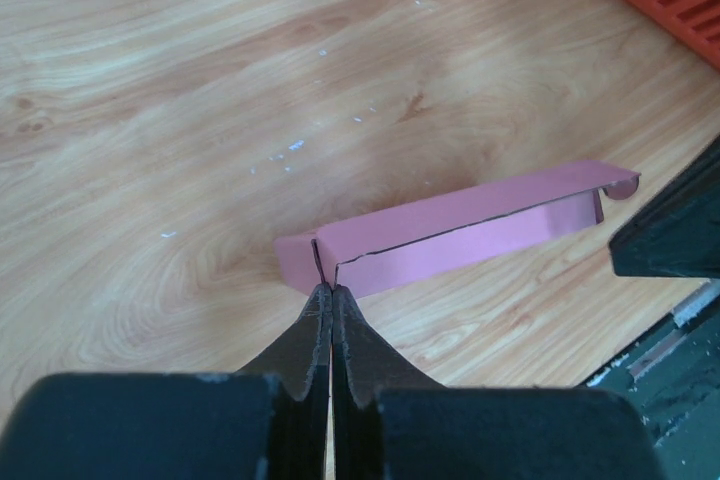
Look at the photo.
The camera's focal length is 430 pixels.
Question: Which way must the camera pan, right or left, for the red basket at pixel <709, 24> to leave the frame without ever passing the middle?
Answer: left

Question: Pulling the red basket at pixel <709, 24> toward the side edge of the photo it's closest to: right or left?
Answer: right

